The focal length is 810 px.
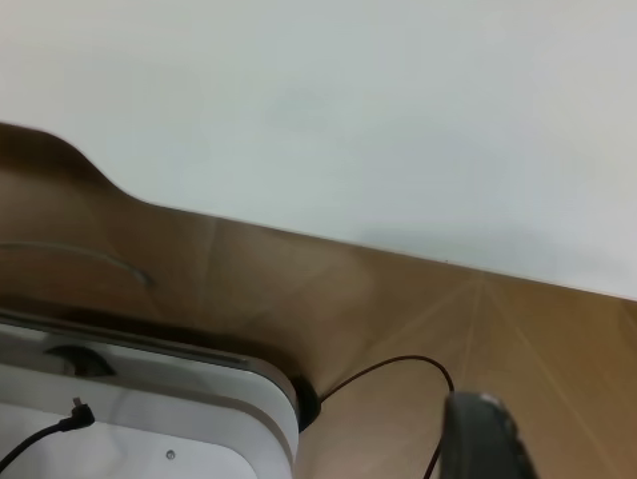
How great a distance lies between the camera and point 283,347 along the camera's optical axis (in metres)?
1.380

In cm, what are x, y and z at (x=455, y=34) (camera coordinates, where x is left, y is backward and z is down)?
(-6.4, -38.6, -9.7)

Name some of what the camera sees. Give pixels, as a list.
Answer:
- white box (65,439)

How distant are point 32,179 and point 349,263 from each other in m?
0.560

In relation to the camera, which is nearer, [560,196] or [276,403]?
[560,196]

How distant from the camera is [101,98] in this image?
1.262 ft

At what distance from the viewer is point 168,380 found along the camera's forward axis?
3.078 ft

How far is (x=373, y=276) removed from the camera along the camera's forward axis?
4.472ft

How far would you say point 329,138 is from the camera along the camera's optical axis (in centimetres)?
38.8

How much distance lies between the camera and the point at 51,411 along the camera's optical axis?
2.625ft

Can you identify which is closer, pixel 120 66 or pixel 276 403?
pixel 120 66

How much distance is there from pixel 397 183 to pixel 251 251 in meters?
0.986

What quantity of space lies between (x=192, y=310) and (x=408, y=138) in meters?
1.036

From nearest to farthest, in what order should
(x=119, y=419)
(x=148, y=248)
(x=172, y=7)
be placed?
(x=172, y=7) < (x=119, y=419) < (x=148, y=248)

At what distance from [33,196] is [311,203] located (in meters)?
1.095

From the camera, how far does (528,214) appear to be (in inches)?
15.41

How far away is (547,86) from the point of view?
0.387 m

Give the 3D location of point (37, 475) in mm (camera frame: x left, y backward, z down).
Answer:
(278, -797, 234)
